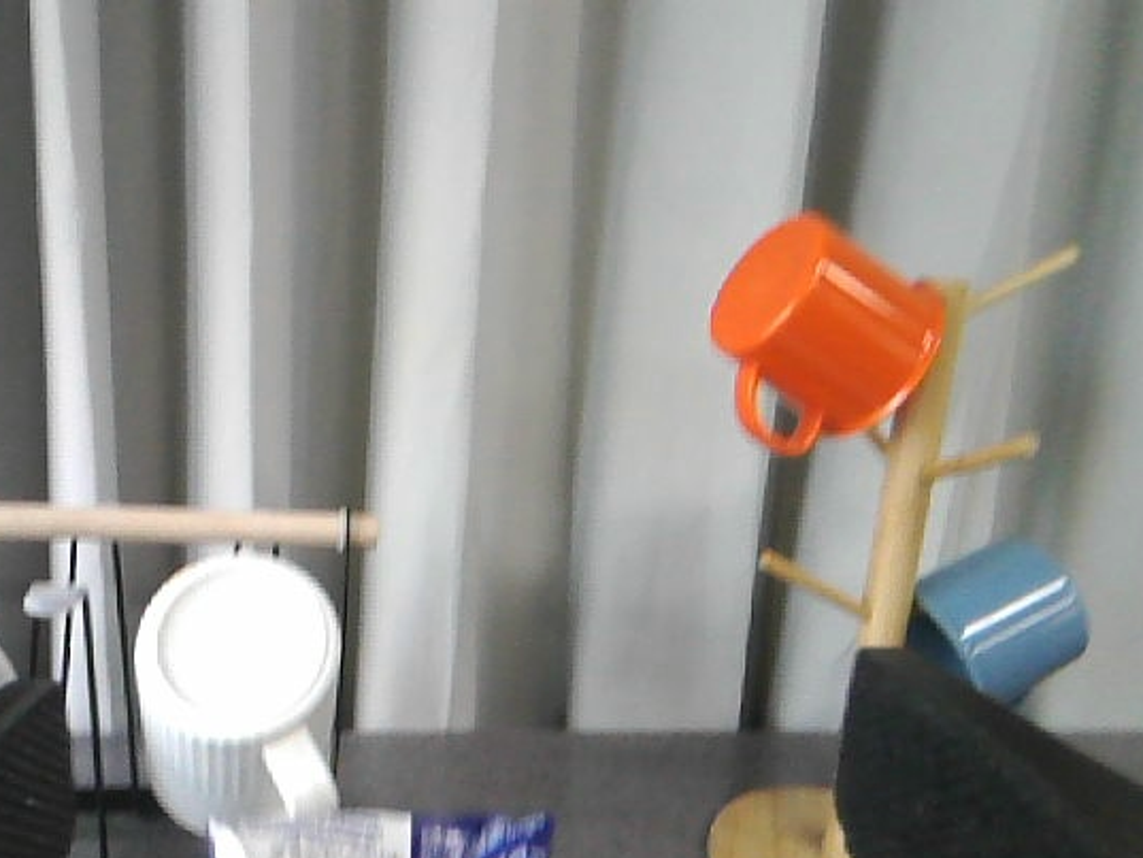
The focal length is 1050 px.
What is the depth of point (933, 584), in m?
0.499
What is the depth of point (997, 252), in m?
0.570
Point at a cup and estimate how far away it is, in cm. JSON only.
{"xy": [818, 324], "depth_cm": 42.1}
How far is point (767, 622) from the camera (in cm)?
64.4
